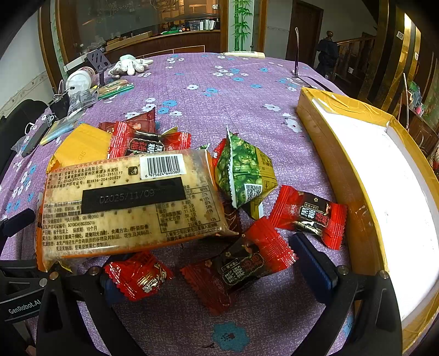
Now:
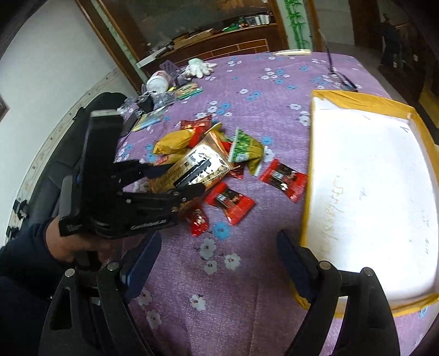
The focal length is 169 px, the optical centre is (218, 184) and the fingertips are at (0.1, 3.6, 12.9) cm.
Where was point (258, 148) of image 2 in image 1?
[271, 169]
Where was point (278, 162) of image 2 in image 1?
[296, 190]
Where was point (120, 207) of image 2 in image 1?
out of view
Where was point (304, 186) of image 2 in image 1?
[342, 223]
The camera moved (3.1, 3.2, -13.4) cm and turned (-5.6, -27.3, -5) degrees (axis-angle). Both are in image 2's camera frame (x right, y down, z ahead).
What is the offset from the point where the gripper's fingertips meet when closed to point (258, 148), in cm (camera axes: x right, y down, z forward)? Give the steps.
Match in image 1: (271, 169)
Lens distortion: small
With the camera's turn undone = (271, 169) rotated by (5.6, 27.3, 5) degrees = (390, 154)
Parallax in x = 390 - 258 = 132 px
Pixels from centre = 390 - 218 = 172 px
Depth = (focal length * move right - pixels from centre * move ahead) / parallax = (169 * 3.1 - 172 * (-13.4)) / 132 = (523.9 - (-2304.8)) / 132 = 2828.7 / 132 = 21.4 cm
Right of the camera = (x - centre x) * depth / focal length = (258 - 218) * 21.4 / 169 = 5.1 cm
Down from the camera = (y - centre y) * depth / focal length = (148 - 184) * 21.4 / 169 = -4.6 cm
Offset = (right, down, depth) - fingertips = (5.1, -4.6, 21.4) - (0.1, 3.6, 12.9) = (5.0, -8.2, 8.5) cm
Between the fingers? no
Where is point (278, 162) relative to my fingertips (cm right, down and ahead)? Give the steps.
Match in image 1: (296, 190)
Lens distortion: small
With the camera's turn undone = (296, 190) rotated by (5.6, 27.3, 5) degrees = (434, 187)
Parallax in x = 434 - 278 = 156 px
Pixels from centre = 434 - 218 = 216 px
Depth = (focal length * move right - pixels from centre * move ahead) / parallax = (169 * 3.1 - 216 * (-13.4)) / 156 = (523.9 - (-2894.4)) / 156 = 3418.3 / 156 = 21.9 cm
Right of the camera ≈ 8.1 cm
Down from the camera ≈ -3.0 cm
Offset = (right, down, depth) - fingertips = (8.1, -3.0, 21.9) - (0.1, 3.6, 12.9) = (8.0, -6.6, 9.0) cm
Between the fingers? no
